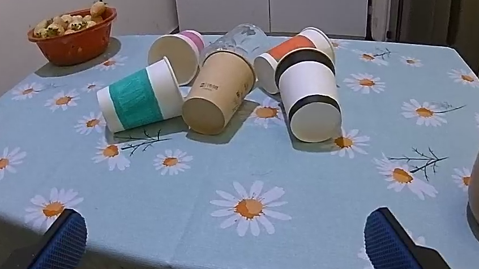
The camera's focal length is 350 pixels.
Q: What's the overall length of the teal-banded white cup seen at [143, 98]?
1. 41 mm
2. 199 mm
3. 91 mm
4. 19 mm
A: 3.
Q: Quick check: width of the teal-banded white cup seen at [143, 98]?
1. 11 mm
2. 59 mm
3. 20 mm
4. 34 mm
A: 2.
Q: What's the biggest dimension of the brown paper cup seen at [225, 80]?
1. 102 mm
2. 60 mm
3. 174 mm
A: 1.
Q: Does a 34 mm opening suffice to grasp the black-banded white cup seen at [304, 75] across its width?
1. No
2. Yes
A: 1.
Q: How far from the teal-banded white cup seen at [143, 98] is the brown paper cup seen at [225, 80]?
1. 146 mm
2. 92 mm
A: 2.
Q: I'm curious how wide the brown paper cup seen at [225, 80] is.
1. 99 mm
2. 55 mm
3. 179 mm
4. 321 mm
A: 2.
